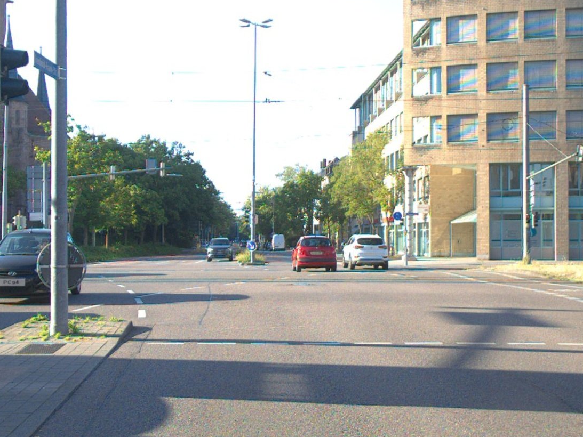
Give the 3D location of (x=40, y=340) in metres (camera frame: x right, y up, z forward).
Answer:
(-3.42, -1.58, 11.66)

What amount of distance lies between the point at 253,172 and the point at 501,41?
22.4 m

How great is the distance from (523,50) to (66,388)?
59762 millimetres

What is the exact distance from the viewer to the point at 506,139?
6370 cm

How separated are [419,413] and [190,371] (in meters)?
2.92

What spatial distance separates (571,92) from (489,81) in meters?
5.82

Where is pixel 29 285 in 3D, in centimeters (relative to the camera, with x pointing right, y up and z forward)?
(-560, -136, 1824)

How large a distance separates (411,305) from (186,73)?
13.8 metres

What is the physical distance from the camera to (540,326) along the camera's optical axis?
1354 centimetres

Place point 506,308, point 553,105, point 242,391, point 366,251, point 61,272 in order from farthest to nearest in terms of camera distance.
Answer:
point 553,105 → point 366,251 → point 506,308 → point 61,272 → point 242,391

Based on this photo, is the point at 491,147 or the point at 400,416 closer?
the point at 400,416

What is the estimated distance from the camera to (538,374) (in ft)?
29.9

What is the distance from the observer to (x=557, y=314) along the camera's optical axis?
15546mm

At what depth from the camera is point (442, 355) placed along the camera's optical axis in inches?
417

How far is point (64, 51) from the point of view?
12.1 metres

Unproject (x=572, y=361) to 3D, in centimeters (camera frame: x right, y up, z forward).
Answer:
(330, -160, 1020)

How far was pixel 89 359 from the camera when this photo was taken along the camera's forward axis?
32.5 ft

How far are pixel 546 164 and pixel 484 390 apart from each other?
60631 millimetres

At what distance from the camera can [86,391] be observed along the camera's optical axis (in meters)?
8.09

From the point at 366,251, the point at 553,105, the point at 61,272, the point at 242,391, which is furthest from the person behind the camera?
the point at 553,105

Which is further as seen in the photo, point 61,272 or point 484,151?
point 484,151

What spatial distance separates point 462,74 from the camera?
6453cm

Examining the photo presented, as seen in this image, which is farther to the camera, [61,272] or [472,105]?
[472,105]
